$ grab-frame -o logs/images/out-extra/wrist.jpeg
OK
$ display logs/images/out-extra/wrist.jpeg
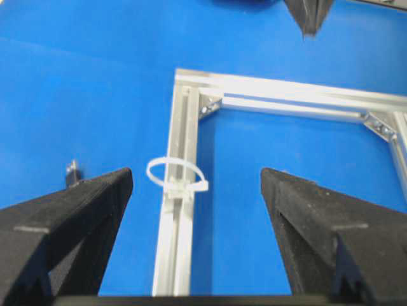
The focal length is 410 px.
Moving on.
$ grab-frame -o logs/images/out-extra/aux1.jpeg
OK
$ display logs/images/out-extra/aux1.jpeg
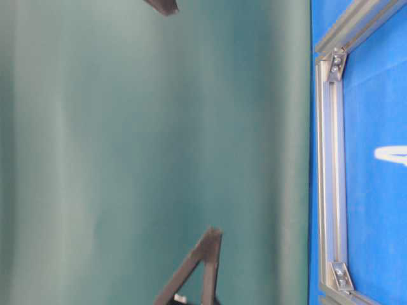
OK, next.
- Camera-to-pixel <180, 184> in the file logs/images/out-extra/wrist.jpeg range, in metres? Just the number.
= 0.383
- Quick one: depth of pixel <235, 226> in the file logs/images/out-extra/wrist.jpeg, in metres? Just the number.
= 0.404
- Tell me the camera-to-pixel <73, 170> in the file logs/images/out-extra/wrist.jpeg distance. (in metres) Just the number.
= 0.408
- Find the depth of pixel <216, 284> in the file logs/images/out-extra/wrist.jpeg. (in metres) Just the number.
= 0.366
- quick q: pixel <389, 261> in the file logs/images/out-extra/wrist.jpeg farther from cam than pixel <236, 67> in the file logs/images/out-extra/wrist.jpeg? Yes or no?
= no
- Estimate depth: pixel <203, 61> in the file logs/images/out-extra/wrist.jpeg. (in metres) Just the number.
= 0.543
